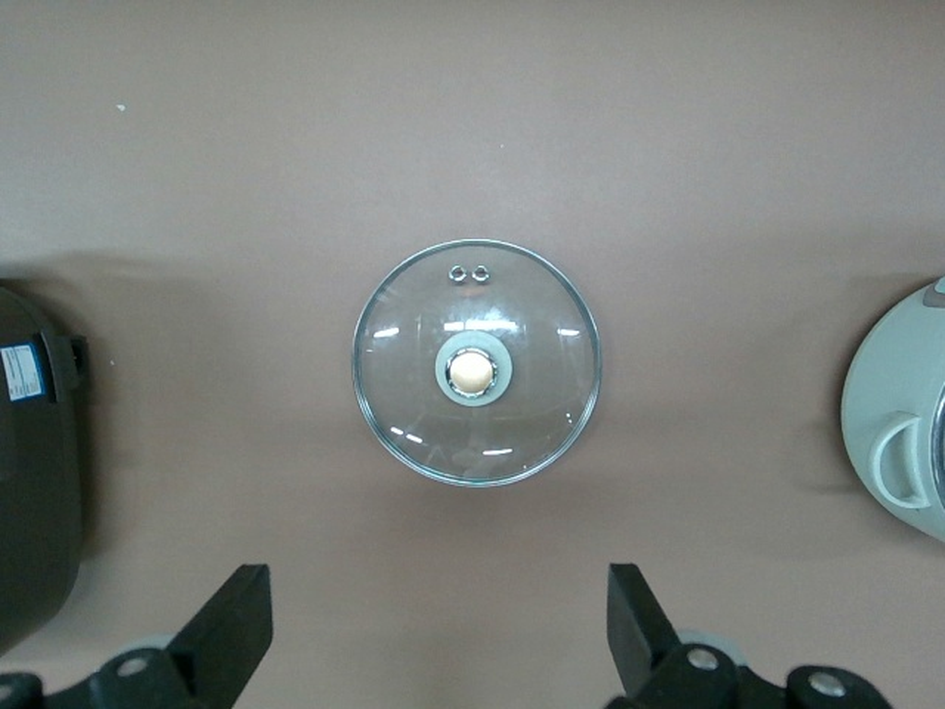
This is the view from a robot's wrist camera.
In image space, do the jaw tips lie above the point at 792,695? yes
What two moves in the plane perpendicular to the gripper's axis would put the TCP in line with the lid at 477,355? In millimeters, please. right: 10; up: 37
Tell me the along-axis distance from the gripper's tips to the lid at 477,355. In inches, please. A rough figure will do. 14
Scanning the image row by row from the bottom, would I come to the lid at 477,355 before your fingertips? no
